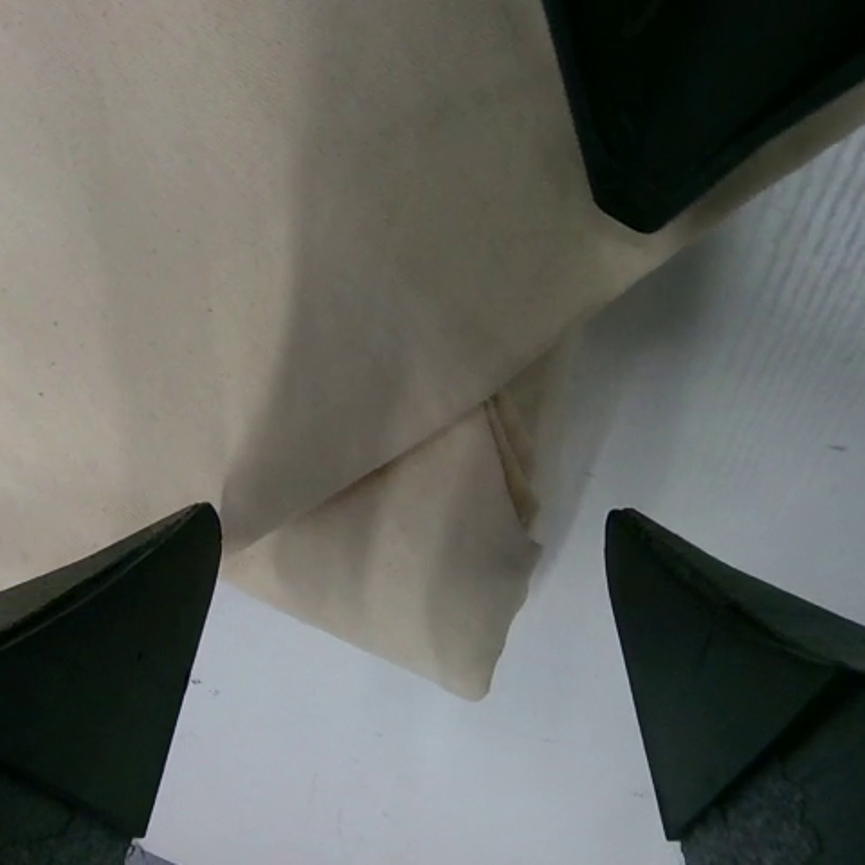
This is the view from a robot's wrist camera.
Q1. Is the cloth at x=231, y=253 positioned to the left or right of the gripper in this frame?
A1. left

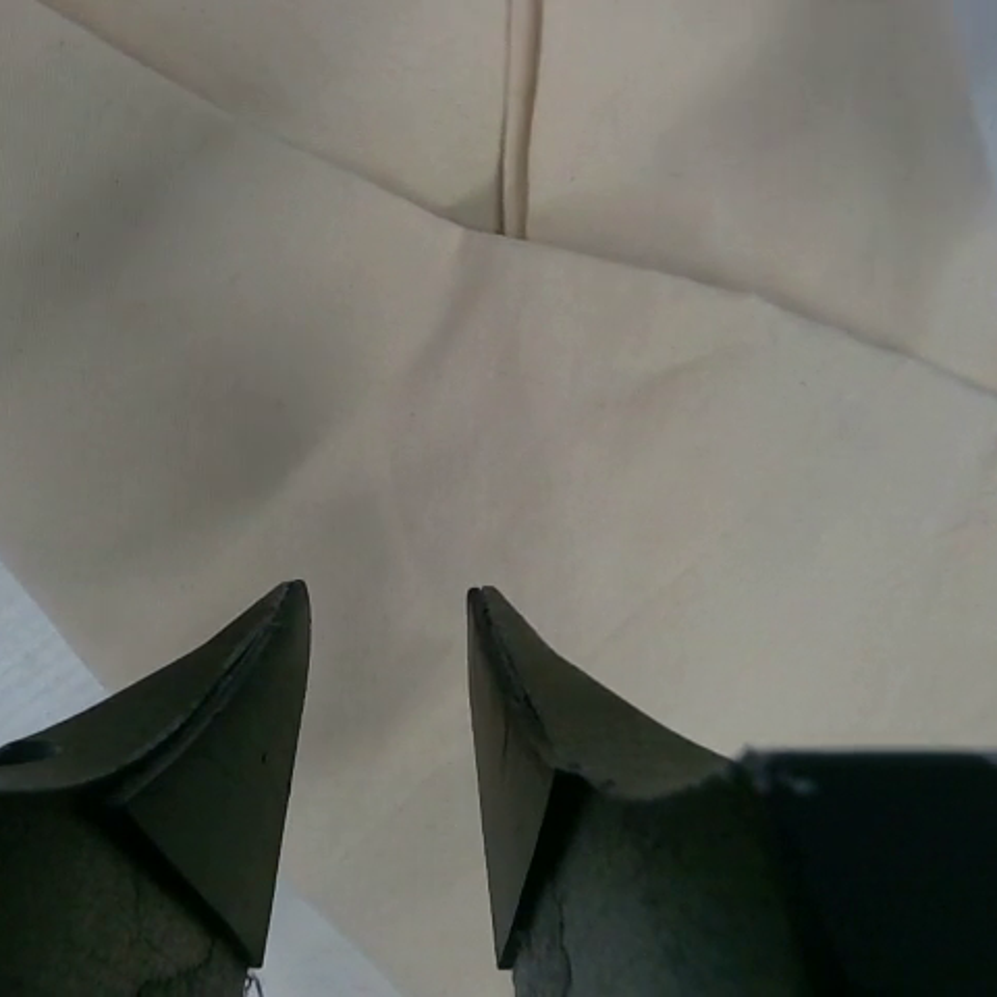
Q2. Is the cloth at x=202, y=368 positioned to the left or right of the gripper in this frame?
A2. left

